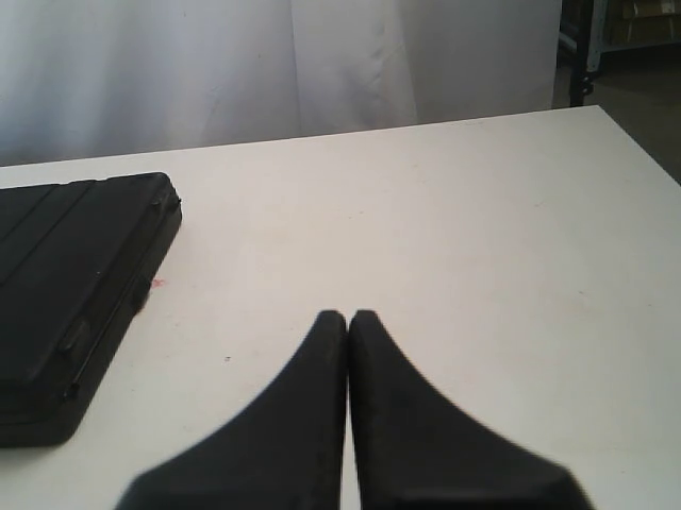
**Question:** what's the real distance the case at (73, 283) to pixel (583, 341)
Report lengths in m.
**Answer:** 0.35 m

**Question:** Which sits further from the lens, pixel (675, 412) or the case at (73, 283)?
**Answer:** The case at (73, 283)

**Question:** Identify the one closer to the camera: pixel (528, 206) or pixel (156, 163).
**Answer:** Pixel (528, 206)

**Question:** Work out how much farther pixel (441, 69) lies from the camera than pixel (192, 268) does. Report lengths in m.
**Answer:** 0.38 m

**Question:** Distance of pixel (583, 341) from the lens? Report lengths in m.
**Answer:** 0.35 m

**Question:** Can you measure pixel (441, 69) to pixel (528, 206)? Report lengths in m.
**Answer:** 0.43 m

**Question:** Distance of pixel (553, 97) from the lens? Report lengths in m.
**Answer:** 0.90 m

